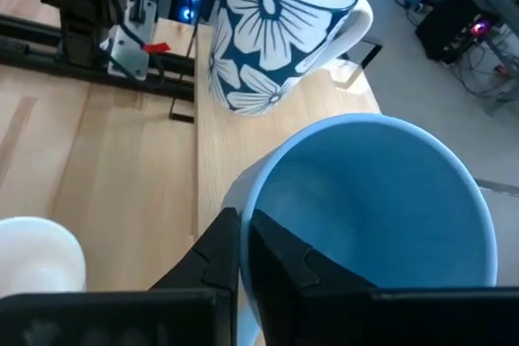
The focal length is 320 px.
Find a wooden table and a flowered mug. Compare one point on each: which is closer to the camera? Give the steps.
Wooden table: pixel (52, 138), depth: about 36.9 cm
Flowered mug: pixel (274, 40), depth: about 19.9 cm
Comparison: 19.9 < 36.9
Closer: flowered mug
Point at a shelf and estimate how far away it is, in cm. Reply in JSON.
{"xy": [300, 99], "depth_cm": 30.3}
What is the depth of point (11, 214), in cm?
31.0
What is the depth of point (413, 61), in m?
2.735
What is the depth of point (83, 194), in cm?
34.3
